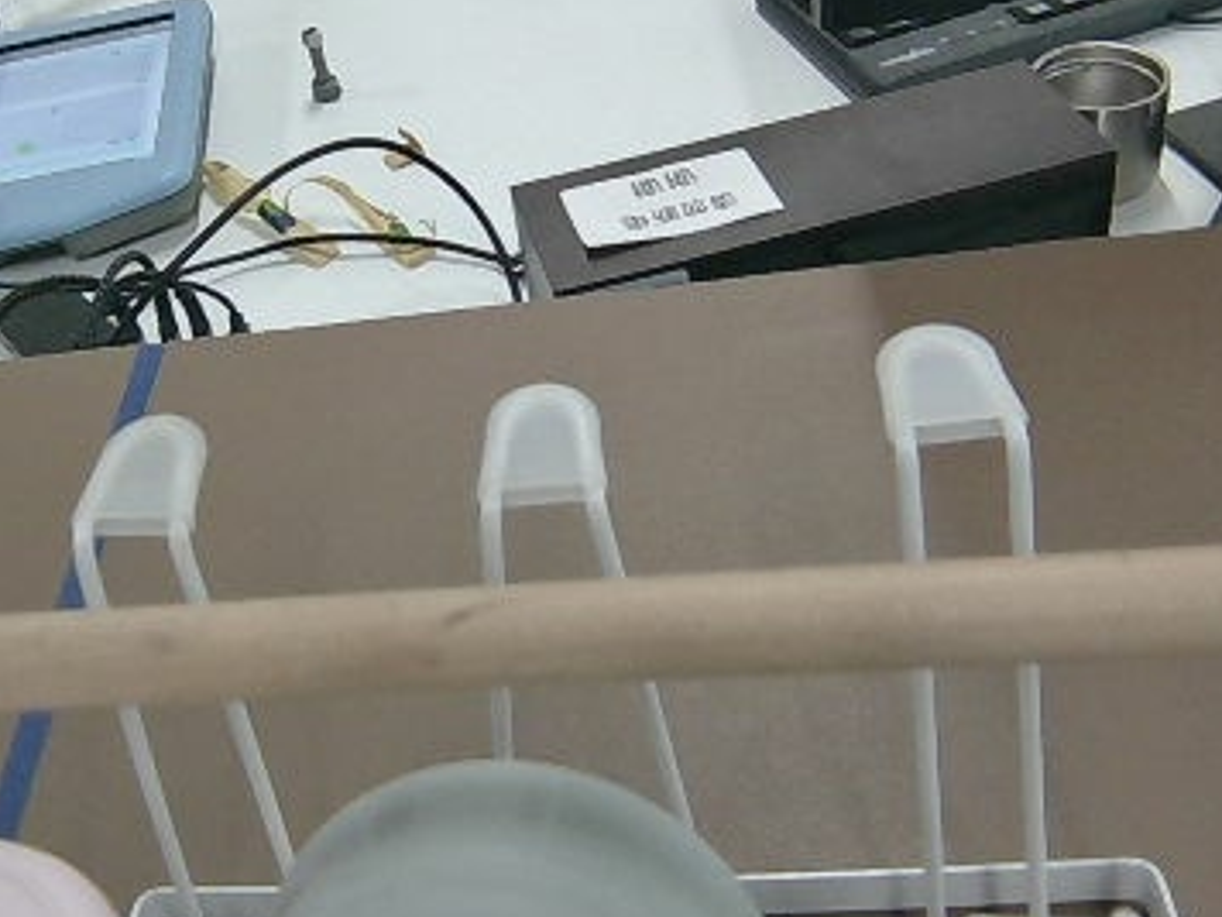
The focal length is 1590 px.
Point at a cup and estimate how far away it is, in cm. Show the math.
Position in the image: (1110, 80)
Edges: (1086, 44), (1159, 168)
Span in the image = √((1159 - 1086)² + (168 - 44)²) = 144 px
True span ≈ 6.5 cm
Distance from the camera = focal length × true span / span in the image = 1590 × 6.5 / 144 = 71.8 cm
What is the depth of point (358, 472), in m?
0.49
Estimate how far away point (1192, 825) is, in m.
0.35
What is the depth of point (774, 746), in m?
0.39
